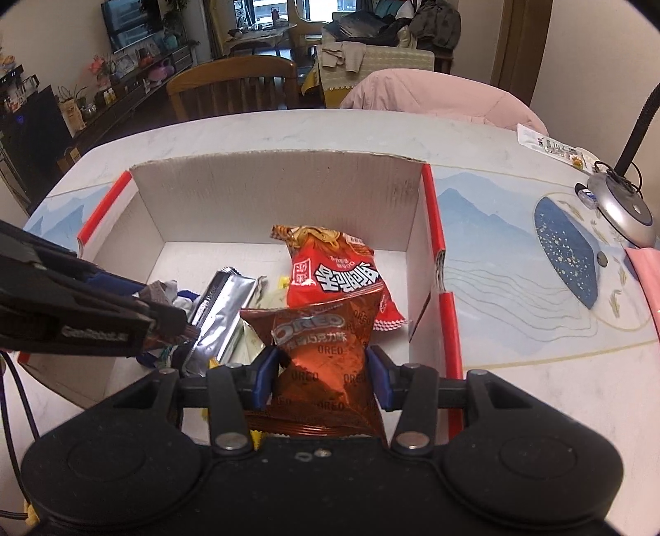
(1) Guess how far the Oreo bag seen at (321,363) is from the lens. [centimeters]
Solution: 12.2 centimeters, roughly.
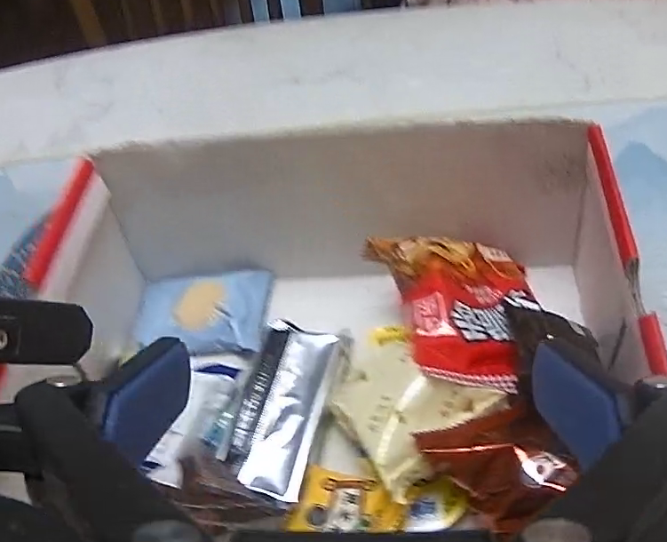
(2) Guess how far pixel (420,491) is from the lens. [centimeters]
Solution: 28.0 centimeters, roughly.
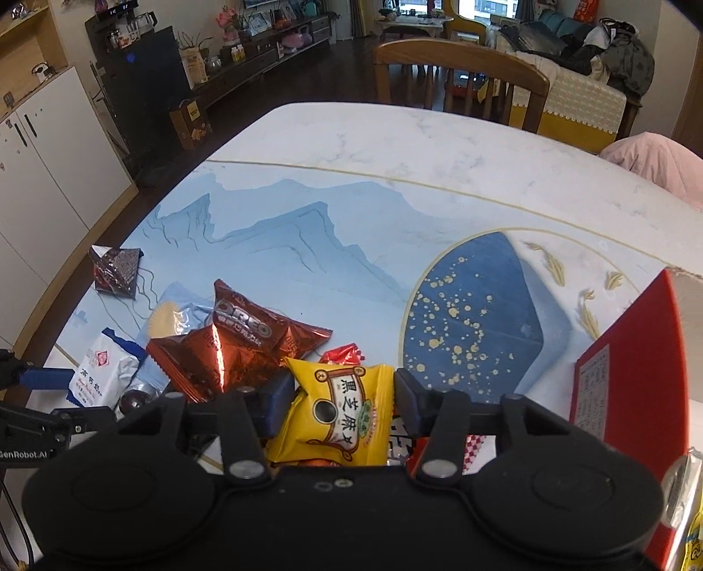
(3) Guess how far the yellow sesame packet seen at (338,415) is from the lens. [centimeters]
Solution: 12.5 centimeters, roughly.
